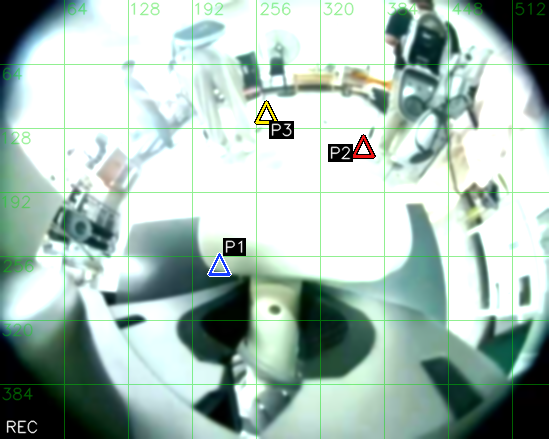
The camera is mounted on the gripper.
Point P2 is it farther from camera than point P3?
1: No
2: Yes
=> 1: No
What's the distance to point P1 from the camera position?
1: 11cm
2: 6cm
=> 2: 6cm
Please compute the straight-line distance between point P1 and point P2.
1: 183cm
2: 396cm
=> 1: 183cm
